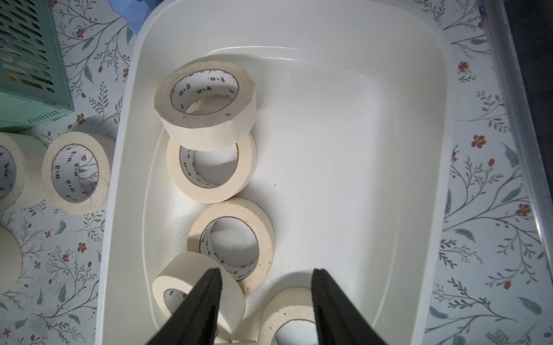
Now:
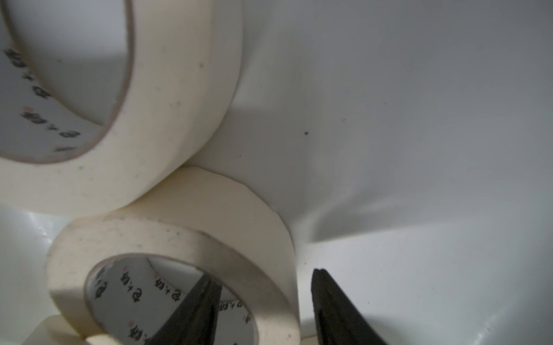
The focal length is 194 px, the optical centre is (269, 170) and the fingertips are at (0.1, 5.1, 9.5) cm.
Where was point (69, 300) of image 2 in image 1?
[193, 240]
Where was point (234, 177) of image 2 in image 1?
[250, 199]
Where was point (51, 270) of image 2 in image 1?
[193, 226]
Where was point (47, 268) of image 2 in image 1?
[192, 225]
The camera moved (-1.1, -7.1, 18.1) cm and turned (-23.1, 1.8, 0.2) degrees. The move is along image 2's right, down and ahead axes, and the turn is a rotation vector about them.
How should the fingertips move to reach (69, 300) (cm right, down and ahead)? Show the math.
Same point in image 1: (193, 240)
Lens distortion: small
Corrected for the turn = (193, 240) rotated by (23.1, -1.8, -0.2) degrees = (191, 160)
Disparity in y = 160 - 300 = -140 px
Pixels from centre = 160 - 170 = -10 px
Depth = (focal length × move down - pixels from centre × move ahead) / disparity = (194 × (-7.1) - (-10) × 18.1) / (-140) = (-1377.4 - (-181)) / (-140) = -1196.4 / (-140) = 8.5 cm
Right of the camera ≈ -8.8 cm
Down from the camera ≈ 5.4 cm
Offset = (right, down, depth) - fingertips = (-8.8, 5.4, 8.5) - (0.1, 5.1, 9.5) = (-8.9, 0.3, -1.0) cm
Between the fingers? no
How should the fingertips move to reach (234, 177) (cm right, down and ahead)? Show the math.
Same point in image 1: (250, 199)
Lens distortion: small, but non-square pixels can throw off triangulation
Depth ≈ 10.0 cm
Right of the camera = (x - centre x) × depth / focal length = (234 - 269) × 10.0 / 194 = -1.8 cm
Down from the camera = (y - centre y) × depth / focal length = (177 - 170) × 10.0 / 194 = 0.4 cm
Offset = (right, down, depth) - fingertips = (-1.8, 0.4, 10.0) - (0.1, 5.1, 9.5) = (-1.9, -4.7, 0.5) cm
Between the fingers? no
